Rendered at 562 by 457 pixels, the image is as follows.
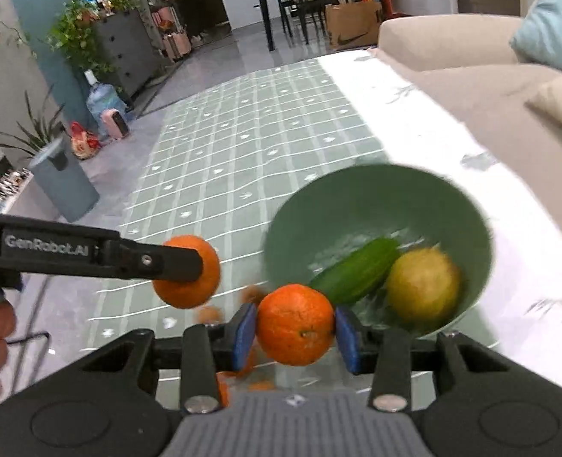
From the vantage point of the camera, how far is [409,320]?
24.3 centimetres

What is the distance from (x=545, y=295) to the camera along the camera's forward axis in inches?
9.29

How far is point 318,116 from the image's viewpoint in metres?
0.593

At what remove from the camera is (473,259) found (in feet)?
0.775

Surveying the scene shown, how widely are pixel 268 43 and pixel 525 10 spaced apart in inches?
96.87

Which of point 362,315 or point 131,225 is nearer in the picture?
point 362,315

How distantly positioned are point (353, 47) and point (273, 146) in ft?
7.121

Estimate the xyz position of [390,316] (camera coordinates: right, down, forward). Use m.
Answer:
(0.102, 0.082, 0.282)

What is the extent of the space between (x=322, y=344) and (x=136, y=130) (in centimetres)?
242.7

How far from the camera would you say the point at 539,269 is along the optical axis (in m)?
0.257

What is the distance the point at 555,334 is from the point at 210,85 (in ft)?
8.882

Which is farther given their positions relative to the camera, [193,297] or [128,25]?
[128,25]

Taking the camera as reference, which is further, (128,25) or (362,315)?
(128,25)

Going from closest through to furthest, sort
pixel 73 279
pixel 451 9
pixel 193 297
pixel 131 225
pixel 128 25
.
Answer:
pixel 193 297 → pixel 131 225 → pixel 73 279 → pixel 451 9 → pixel 128 25

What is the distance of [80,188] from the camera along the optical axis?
1.436 m

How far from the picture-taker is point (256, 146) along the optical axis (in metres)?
0.568

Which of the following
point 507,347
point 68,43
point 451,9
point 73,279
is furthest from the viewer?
point 68,43

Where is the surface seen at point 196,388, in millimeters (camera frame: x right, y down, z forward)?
(-19, 35, 63)

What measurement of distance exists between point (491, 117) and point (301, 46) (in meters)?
2.639

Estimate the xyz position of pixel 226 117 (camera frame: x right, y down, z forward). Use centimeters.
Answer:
(-12.9, -25.7, 70.9)

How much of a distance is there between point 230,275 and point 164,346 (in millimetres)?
287

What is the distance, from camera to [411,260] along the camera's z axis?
9.92 inches

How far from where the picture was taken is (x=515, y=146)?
1.288 ft
